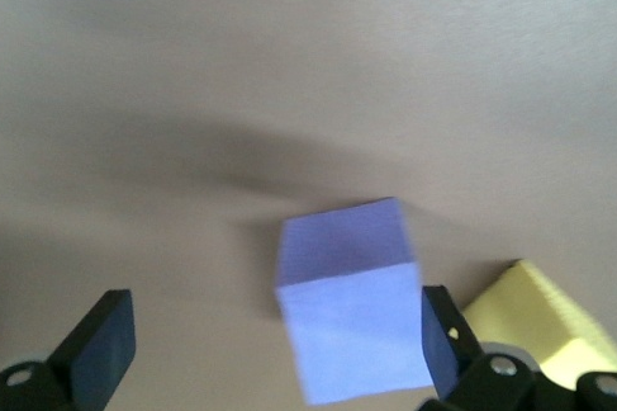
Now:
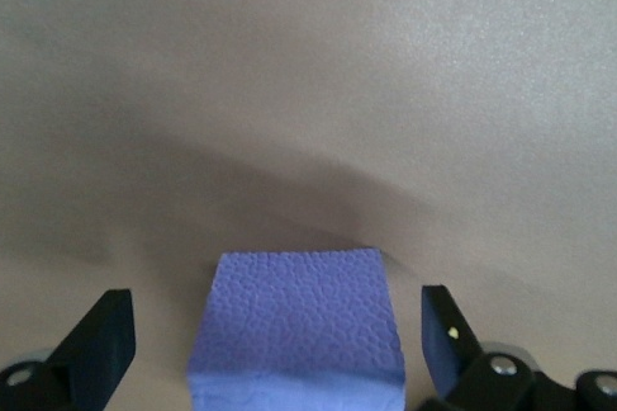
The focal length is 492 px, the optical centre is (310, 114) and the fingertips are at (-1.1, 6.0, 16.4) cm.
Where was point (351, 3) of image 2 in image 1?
[334, 15]
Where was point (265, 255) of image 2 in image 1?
[315, 214]
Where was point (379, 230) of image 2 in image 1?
[393, 185]
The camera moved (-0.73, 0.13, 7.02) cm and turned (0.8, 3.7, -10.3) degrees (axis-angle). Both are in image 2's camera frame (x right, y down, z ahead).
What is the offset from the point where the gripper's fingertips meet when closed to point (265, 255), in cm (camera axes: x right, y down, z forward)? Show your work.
In image 1: (315, 214)
Lens distortion: small
Corrected for the turn = (315, 214) rotated by (-0.8, -3.7, 10.3) degrees = (265, 218)
Disparity in y = 218 - 255 = -37 px
Pixels from centre = 218 - 114 = 104 px
Depth = (focal length * move down - pixels from centre * move ahead) / disparity = (492 * 0.13 - 104 * 7.02) / (-37) = (63.96 - 730.08) / (-37) = -666.12 / (-37) = 18.0 cm
Right of the camera = (x - centre x) * depth / focal length = (265 - 310) * 18.0 / 492 = -1.6 cm
Down from the camera = (y - centre y) * depth / focal length = (255 - 114) * 18.0 / 492 = 5.2 cm
Offset = (right, down, depth) - fingertips = (-1.6, 5.2, 18.0) - (-1.1, 6.0, 16.4) = (-0.5, -0.8, 1.6) cm
Would the fingertips close on that exact spot? no
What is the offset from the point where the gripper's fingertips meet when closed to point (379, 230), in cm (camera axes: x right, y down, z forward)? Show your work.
In image 1: (393, 185)
Lens distortion: small
Corrected for the turn = (393, 185) rotated by (-0.8, -3.7, 10.3) degrees = (346, 202)
Disparity in x = 346 - 379 = -33 px
Pixels from centre = 346 - 310 = 36 px
Depth = (focal length * move right - pixels from centre * move ahead) / disparity = (492 * (-0.73) - 36 * 7.02) / (-33) = (-359.16 - 252.72) / (-33) = -611.88 / (-33) = 18.5 cm
Right of the camera = (x - centre x) * depth / focal length = (379 - 310) * 18.5 / 492 = 2.6 cm
Down from the camera = (y - centre y) * depth / focal length = (230 - 114) * 18.5 / 492 = 4.4 cm
Offset = (right, down, depth) - fingertips = (2.6, 4.4, 18.5) - (-1.1, 6.0, 16.4) = (3.7, -1.6, 2.1) cm
Would the fingertips close on that exact spot? no
